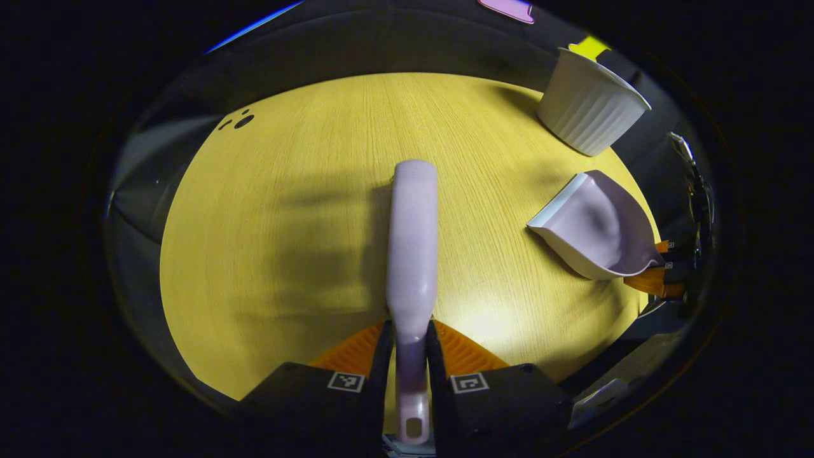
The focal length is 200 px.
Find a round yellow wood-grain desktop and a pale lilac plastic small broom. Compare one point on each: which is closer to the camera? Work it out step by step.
Round yellow wood-grain desktop: at (286, 254), depth ≈ 17.5 cm
Pale lilac plastic small broom: at (412, 254), depth ≈ 11.1 cm
Comparison: 11.1 < 17.5
Closer: pale lilac plastic small broom
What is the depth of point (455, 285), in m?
0.175
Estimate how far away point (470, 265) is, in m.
0.182
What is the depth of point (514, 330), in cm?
16.1
